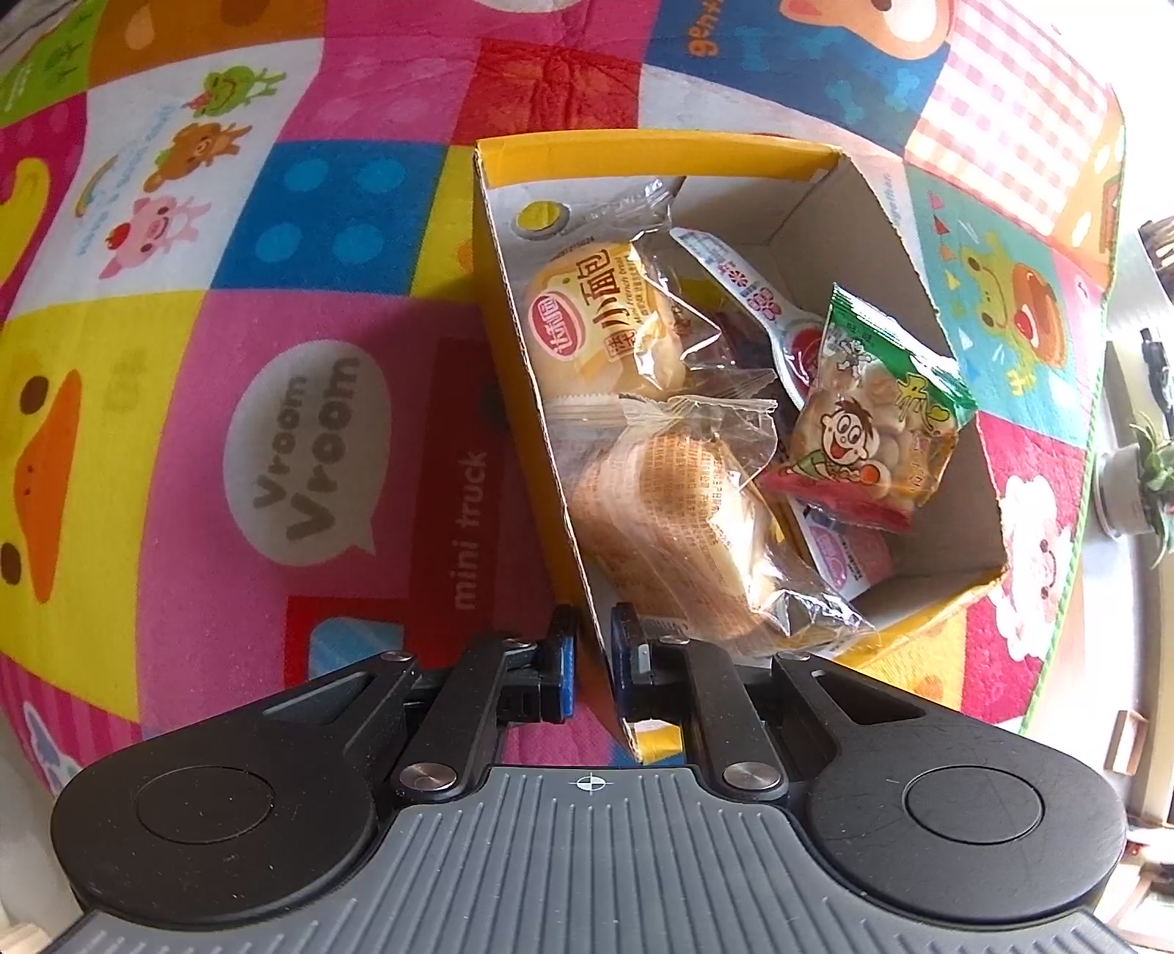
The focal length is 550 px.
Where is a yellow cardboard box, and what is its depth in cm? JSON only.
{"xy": [792, 203], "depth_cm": 21.1}
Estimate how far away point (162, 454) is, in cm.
17.8
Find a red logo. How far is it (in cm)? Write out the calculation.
Pixel: (556, 323)
Edges: (537, 339), (576, 311)
Span in pixels = sqrt((576 - 537)^2 + (339 - 311)^2) = 48 px
Actual span ≈ 1.6 cm
Distance from the camera = focal length * actual span / span in pixels = 550 * 1.6 / 48 = 18.3 cm
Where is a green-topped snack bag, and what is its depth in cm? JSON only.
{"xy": [886, 409], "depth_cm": 16.1}
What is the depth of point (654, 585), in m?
0.151
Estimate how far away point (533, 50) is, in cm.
24.8
